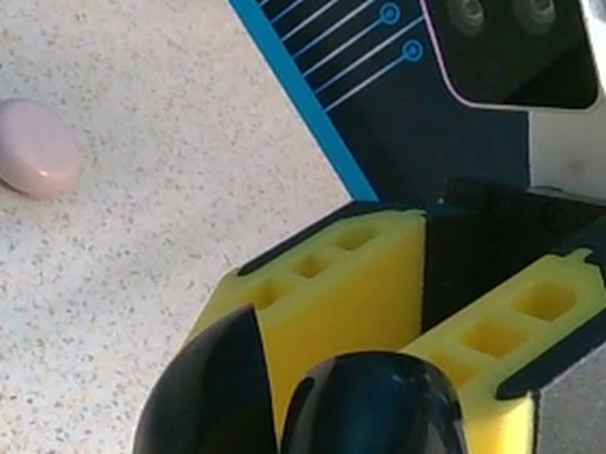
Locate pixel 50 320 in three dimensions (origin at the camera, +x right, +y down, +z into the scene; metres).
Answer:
(-0.112, 0.041, 0.379)

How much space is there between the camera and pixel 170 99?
1.782ft

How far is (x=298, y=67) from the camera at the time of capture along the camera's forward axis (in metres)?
0.75

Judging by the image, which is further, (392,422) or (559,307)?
(559,307)

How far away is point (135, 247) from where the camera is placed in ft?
1.47

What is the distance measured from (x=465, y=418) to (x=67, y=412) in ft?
0.94

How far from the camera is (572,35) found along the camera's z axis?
0.484 feet

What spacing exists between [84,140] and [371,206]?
0.31 m

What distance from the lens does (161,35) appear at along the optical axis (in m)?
0.57

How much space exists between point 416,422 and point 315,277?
79 millimetres

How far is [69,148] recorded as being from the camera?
16.30 inches

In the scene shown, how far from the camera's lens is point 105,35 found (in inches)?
20.58

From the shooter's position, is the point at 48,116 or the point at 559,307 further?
the point at 48,116

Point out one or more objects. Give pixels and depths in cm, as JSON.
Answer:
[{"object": "closed pale pink case", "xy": [33, 146], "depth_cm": 39.5}]

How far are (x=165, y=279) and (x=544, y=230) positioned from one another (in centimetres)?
31.4

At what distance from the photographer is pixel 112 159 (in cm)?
46.9

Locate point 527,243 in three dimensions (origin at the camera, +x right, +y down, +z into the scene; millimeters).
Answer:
(47, 3, 170)

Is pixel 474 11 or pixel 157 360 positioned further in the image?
pixel 157 360
